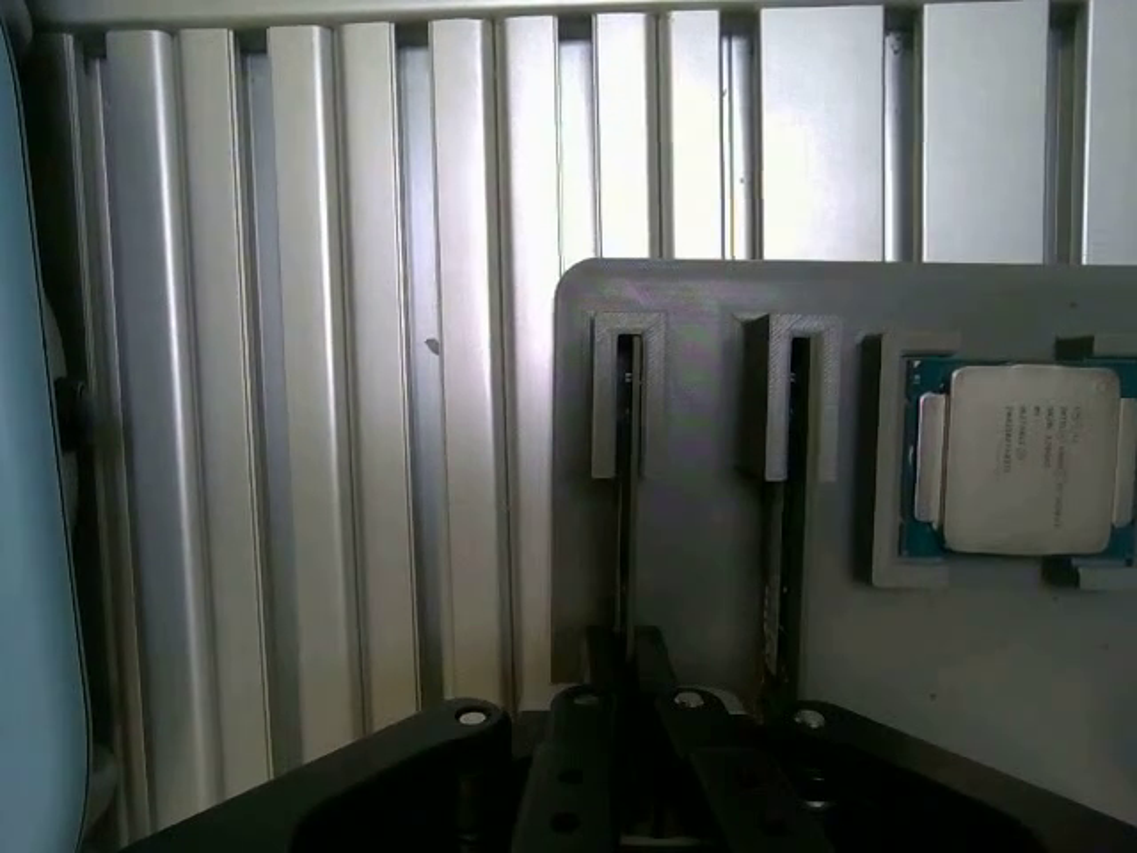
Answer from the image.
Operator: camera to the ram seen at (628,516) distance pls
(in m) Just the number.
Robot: 0.16
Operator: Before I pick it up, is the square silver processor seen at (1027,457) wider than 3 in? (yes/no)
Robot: No
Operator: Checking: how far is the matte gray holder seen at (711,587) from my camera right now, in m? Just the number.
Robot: 0.17
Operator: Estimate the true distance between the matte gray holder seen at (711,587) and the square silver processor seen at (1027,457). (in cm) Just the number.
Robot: 8
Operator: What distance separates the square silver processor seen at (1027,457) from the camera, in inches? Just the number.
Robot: 6
